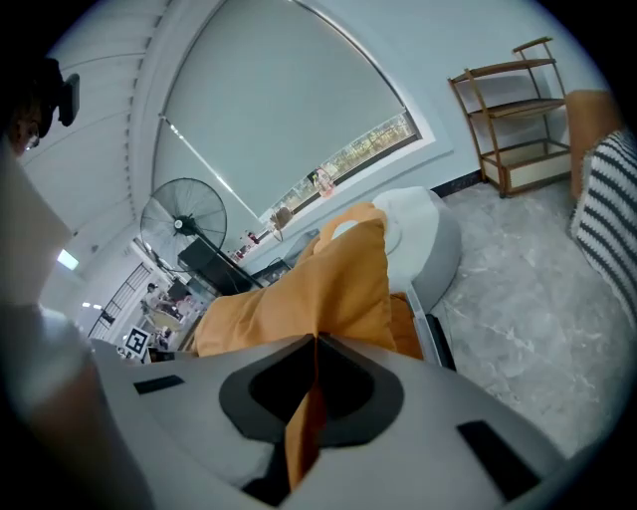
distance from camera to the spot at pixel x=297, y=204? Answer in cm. 151 cm.
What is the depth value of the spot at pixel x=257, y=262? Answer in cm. 193 cm.
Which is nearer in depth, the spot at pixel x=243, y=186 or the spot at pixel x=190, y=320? The spot at pixel x=243, y=186.
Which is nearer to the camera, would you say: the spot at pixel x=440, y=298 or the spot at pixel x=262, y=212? The spot at pixel x=440, y=298.
